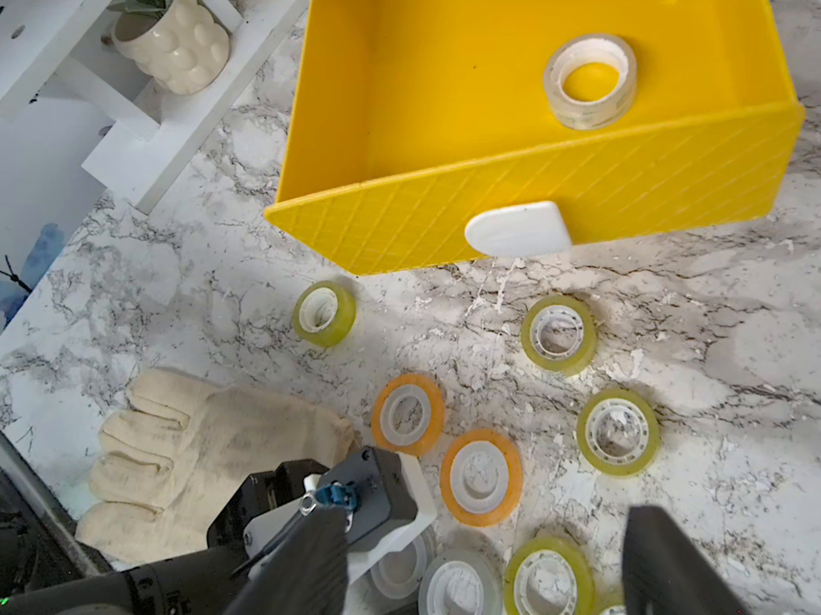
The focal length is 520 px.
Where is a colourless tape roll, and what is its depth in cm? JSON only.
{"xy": [458, 589], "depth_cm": 31.5}
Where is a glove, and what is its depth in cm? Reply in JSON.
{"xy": [198, 434], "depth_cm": 41.6}
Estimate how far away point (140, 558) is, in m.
0.392
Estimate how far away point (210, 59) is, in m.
0.600
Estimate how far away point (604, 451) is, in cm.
31.9
